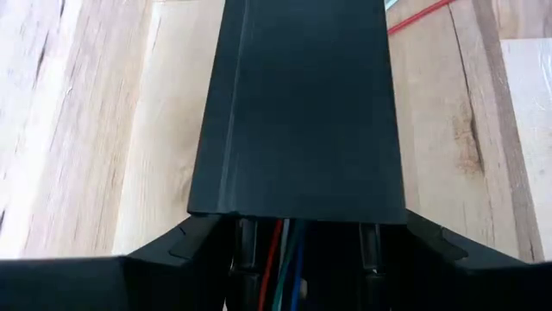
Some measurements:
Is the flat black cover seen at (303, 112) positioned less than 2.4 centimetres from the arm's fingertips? no
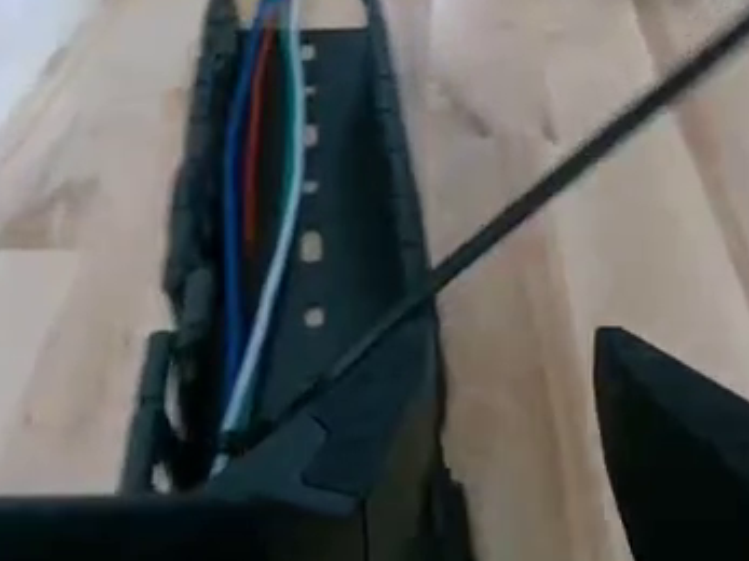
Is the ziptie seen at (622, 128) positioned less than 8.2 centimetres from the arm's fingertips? no
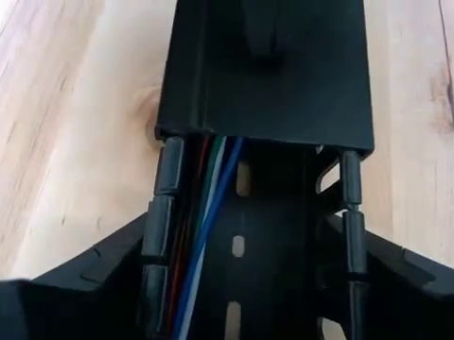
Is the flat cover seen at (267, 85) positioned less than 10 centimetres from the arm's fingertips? yes
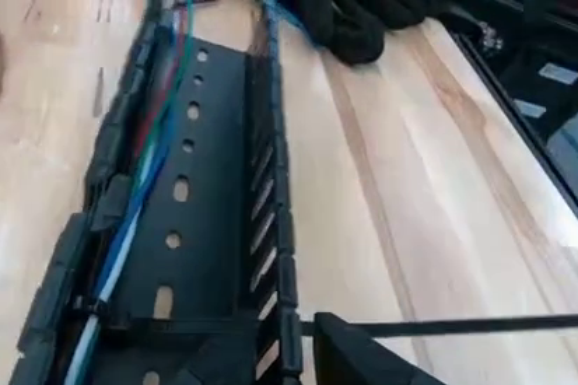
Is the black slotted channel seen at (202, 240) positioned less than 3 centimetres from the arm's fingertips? no
